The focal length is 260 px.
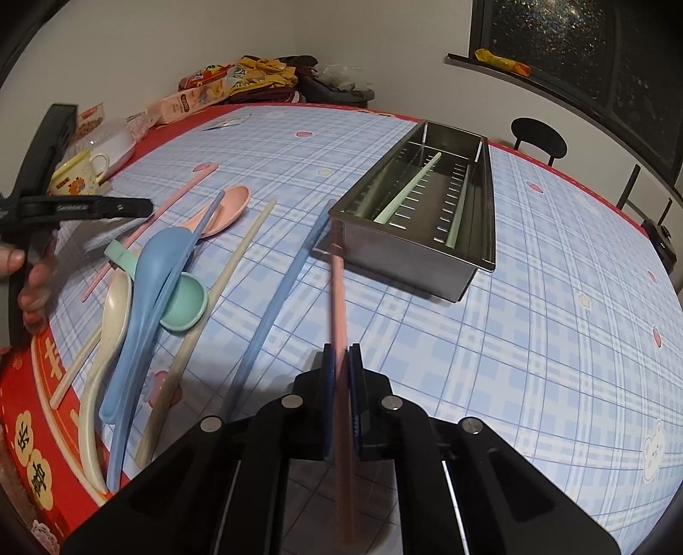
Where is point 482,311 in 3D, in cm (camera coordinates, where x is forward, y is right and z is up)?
(15.2, 9.2, -1.7)

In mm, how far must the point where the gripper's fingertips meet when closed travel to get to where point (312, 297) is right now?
44

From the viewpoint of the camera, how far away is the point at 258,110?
1.632 feet

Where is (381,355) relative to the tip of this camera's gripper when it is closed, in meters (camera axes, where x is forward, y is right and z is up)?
(0.005, 0.021, -0.001)

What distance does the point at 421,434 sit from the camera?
2.44 inches

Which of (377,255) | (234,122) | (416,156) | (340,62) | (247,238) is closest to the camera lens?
(377,255)

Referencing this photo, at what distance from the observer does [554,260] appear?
18.6cm

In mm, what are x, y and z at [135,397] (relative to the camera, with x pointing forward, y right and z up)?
(108, -119, -66)

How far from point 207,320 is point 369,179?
14.4cm

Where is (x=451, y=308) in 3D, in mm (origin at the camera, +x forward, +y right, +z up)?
(153, 70, -15)

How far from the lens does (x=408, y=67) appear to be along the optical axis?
84.7 cm

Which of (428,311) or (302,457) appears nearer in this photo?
(302,457)

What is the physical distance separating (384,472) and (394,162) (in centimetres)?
23.0

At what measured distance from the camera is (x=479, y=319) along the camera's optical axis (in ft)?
0.48

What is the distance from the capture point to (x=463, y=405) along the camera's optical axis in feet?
0.37

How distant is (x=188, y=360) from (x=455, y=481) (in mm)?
141

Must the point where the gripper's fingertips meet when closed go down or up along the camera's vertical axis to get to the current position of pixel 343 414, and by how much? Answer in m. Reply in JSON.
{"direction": "down", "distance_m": 0.022}

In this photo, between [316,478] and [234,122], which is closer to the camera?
[316,478]

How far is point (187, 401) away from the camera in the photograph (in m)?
0.11

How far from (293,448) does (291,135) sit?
406mm

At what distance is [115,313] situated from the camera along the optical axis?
12.8 centimetres

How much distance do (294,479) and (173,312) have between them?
0.382ft

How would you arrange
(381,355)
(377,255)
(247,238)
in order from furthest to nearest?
1. (247,238)
2. (377,255)
3. (381,355)

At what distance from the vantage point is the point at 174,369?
0.12 metres

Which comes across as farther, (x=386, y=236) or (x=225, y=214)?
(x=225, y=214)

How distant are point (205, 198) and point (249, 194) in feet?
0.25

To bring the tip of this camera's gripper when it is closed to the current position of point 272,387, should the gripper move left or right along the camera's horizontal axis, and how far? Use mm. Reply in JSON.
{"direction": "left", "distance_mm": 35}
